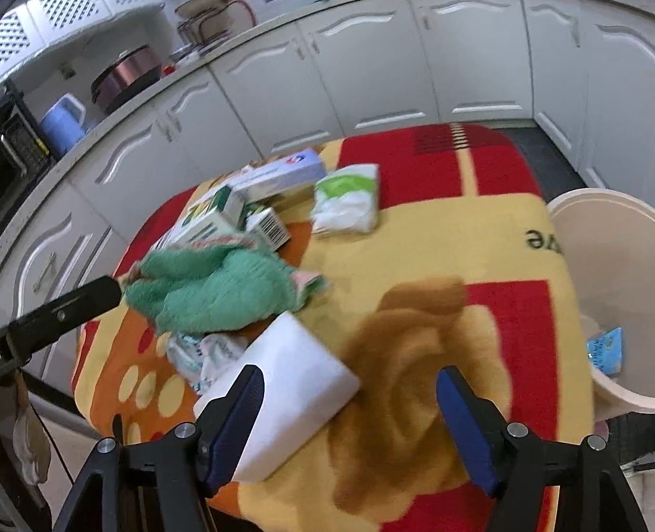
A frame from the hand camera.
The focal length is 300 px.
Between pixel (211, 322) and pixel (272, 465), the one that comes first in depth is pixel (272, 465).
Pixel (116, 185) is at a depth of 0.689 metres.
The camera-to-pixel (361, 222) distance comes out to 0.215 metres.
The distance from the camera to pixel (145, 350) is 0.248 metres.
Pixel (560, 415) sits 0.098 metres from the camera.
